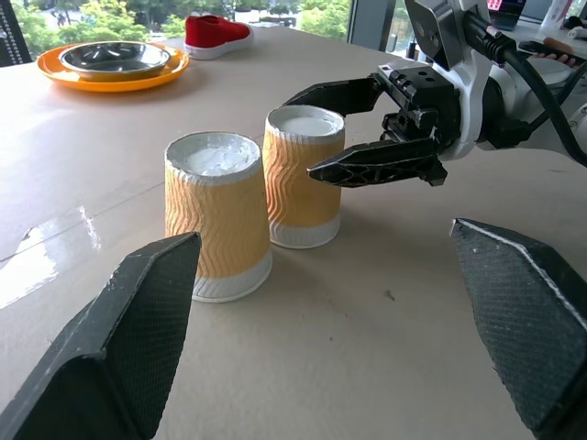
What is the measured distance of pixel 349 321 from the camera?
0.710ft

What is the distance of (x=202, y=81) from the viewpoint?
21.52 inches

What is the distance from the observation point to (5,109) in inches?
16.71

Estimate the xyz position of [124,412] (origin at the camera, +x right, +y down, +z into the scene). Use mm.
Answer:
(-29, 33, 61)

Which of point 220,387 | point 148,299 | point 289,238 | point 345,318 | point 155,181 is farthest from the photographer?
point 155,181

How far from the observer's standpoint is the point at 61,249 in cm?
24.7

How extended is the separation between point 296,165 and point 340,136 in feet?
0.11

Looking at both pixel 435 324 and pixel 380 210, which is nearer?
pixel 435 324

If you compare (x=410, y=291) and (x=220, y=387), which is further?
(x=410, y=291)

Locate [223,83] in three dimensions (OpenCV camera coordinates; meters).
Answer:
(-0.105, -0.208, 0.544)

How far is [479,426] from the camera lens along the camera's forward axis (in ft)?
0.56

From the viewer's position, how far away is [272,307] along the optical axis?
0.22m

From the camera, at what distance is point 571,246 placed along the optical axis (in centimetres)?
28.5

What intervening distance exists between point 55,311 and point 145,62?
1.414ft

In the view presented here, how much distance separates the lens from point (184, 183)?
7.50 inches

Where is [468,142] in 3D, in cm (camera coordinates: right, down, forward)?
(10.9, -4.9, 22.4)

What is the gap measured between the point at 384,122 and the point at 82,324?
24.4cm

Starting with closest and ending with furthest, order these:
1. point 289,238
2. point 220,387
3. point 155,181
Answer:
point 220,387 < point 289,238 < point 155,181

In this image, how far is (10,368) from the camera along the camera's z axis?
17.7 centimetres

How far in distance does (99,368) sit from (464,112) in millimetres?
230

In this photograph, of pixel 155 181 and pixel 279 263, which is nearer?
pixel 279 263

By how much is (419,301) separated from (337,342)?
0.06 metres

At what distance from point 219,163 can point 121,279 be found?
13.7 cm
